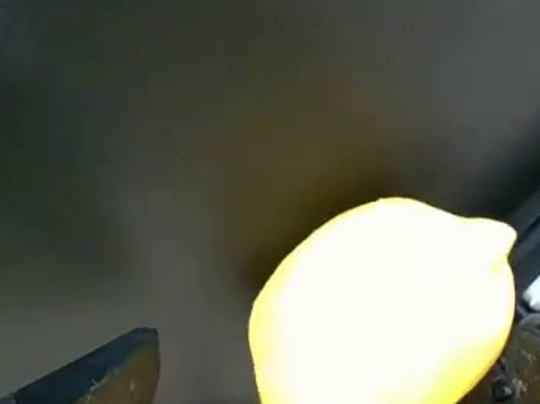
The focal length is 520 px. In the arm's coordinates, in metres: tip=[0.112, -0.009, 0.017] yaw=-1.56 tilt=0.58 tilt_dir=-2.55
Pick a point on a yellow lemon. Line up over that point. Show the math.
Yellow lemon: at (382, 311)
Where the gripper would land: (349, 359)
Offset right in the picture ≈ 0.006 m
Offset up in the picture ≈ 0.014 m
Picture right, in the arm's axes = (cos(yaw), sin(yaw)) = (cos(-1.56), sin(-1.56)) = (0.011, -1.000)
Picture up, in the arm's axes = (-sin(yaw), cos(yaw)) = (1.000, 0.011)
Move = offset right * picture right + offset up * picture up = 0.006 * (0.011, -1.000) + 0.014 * (1.000, 0.011) = (0.014, -0.006) m
New position = tip + move = (0.112, -0.009) + (0.014, -0.006) = (0.126, -0.015) m
Length of the move = sqrt(0.014^2 + (-0.006)^2) = 0.015 m
Lined up before the move (within 0.02 m)? 0.015 < 0.02, so yes
